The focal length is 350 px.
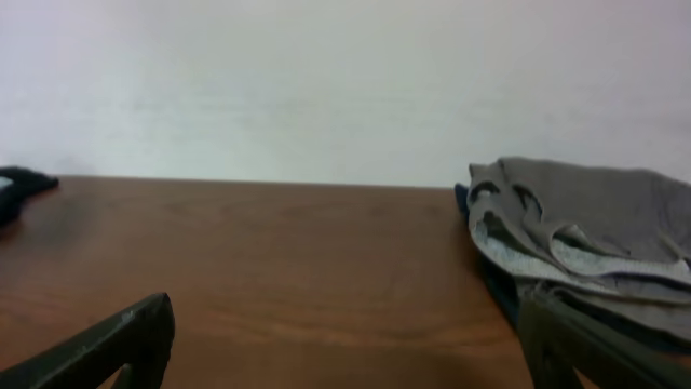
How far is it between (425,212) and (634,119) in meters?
0.356

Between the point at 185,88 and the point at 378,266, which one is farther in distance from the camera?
the point at 185,88

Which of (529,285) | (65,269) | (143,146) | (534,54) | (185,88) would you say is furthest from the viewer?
(143,146)

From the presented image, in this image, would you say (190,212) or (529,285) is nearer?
(529,285)

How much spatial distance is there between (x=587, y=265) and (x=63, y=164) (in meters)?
0.872

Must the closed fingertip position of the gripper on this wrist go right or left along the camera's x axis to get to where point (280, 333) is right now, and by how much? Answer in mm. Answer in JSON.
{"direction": "left", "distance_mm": 62}

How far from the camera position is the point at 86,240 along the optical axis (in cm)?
49.1

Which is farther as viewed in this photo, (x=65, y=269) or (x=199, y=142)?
(x=199, y=142)

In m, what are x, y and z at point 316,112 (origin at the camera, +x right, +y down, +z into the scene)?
(-0.043, -0.134, 0.586)

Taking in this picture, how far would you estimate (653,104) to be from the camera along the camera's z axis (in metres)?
0.531

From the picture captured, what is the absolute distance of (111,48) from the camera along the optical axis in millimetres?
575

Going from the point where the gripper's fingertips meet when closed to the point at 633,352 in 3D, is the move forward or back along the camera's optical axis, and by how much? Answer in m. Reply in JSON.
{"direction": "back", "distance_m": 0.032}

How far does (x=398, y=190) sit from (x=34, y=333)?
0.515 m

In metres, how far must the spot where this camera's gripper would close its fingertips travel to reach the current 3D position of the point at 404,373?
0.253

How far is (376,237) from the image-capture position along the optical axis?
0.496 metres

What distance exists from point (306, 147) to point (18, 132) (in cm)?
56.1

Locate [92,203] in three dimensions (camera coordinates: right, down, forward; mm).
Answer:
(-424, 18, 588)

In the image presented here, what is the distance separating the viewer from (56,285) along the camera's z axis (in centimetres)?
40.9

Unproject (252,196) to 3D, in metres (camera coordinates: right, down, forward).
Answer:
(-0.157, 0.005, 0.610)

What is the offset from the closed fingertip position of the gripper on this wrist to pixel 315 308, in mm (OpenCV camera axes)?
(-28, 89, 282)

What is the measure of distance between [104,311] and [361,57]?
1.550ft

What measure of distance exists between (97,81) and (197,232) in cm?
34.3

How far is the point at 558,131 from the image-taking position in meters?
0.562

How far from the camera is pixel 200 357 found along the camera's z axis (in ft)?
1.062

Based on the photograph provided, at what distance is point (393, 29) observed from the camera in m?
0.521

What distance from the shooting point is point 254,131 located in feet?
2.005

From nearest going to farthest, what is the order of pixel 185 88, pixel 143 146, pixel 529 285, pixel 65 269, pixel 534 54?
pixel 529 285
pixel 65 269
pixel 534 54
pixel 185 88
pixel 143 146
